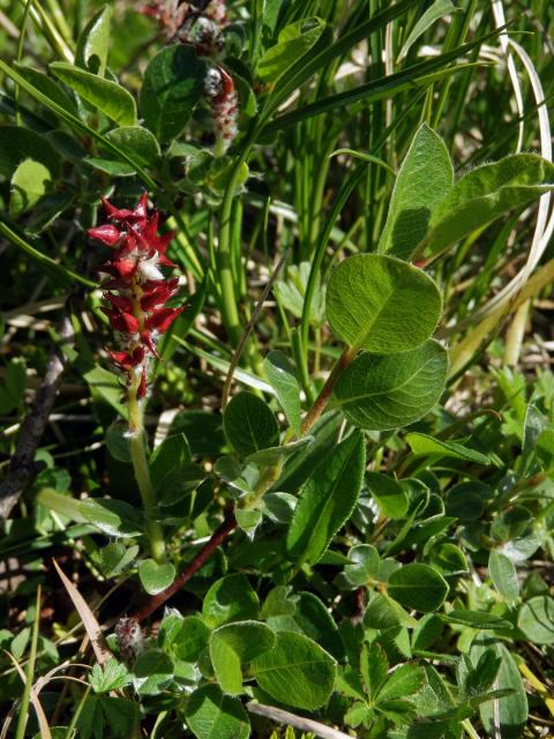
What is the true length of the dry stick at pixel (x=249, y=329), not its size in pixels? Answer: 4 cm
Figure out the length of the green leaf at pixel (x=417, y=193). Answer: 3 cm
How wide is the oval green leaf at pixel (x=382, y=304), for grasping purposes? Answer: 2 cm
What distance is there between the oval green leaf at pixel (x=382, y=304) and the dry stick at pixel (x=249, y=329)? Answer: 5 cm
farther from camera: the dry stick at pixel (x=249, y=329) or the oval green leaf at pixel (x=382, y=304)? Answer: The dry stick
